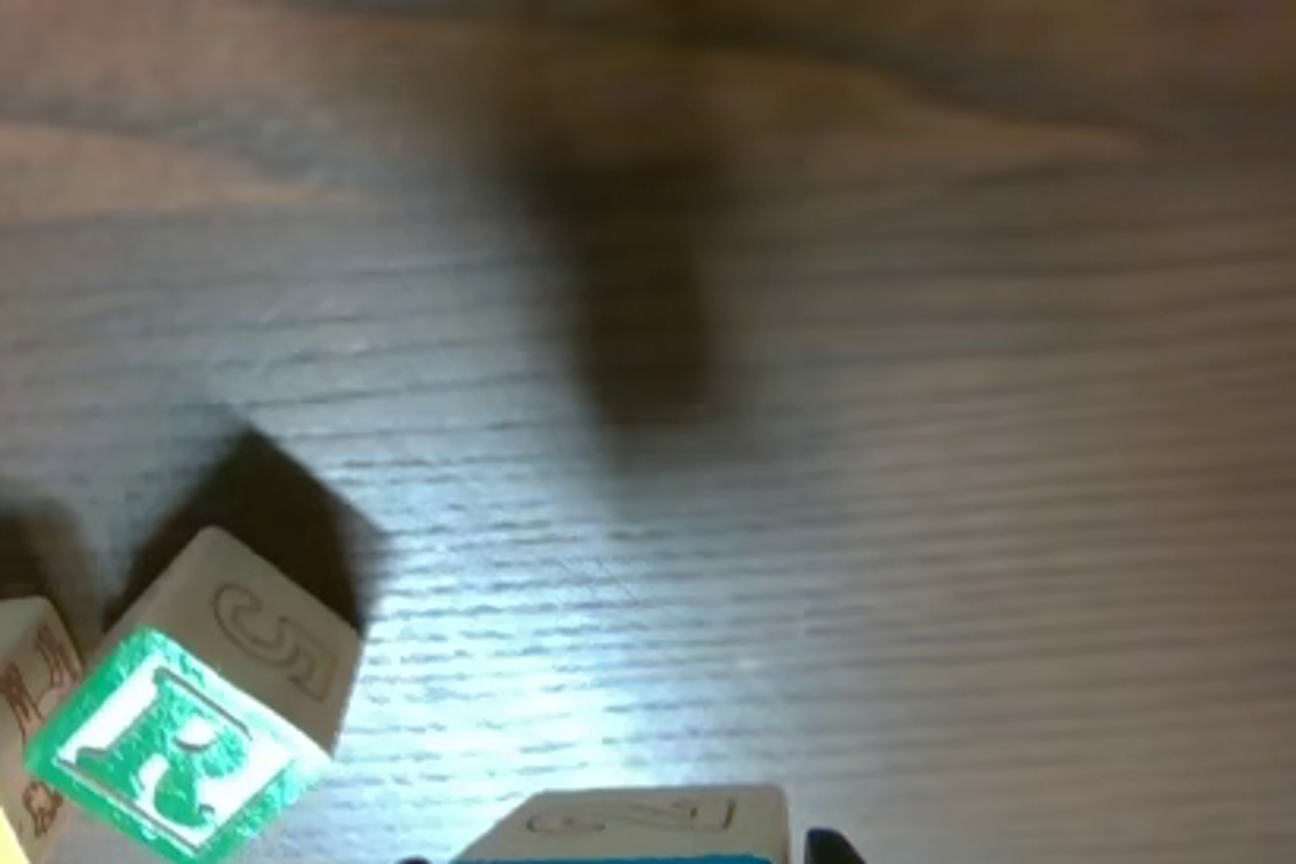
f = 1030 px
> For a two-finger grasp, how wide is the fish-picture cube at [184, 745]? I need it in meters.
Approximately 0.031 m.
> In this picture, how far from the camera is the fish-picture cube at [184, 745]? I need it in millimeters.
Approximately 132 mm.
